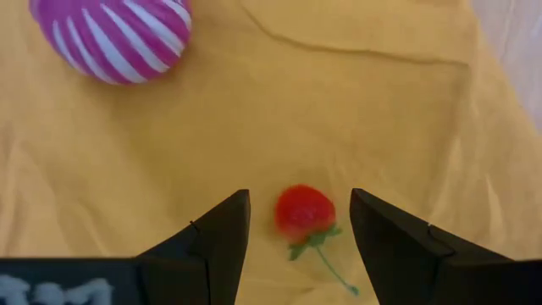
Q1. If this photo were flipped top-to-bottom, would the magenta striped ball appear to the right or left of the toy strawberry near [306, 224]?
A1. Left.

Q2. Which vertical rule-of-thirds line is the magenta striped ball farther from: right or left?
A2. Right.

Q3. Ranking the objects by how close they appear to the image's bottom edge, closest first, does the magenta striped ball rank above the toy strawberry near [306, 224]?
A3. No.

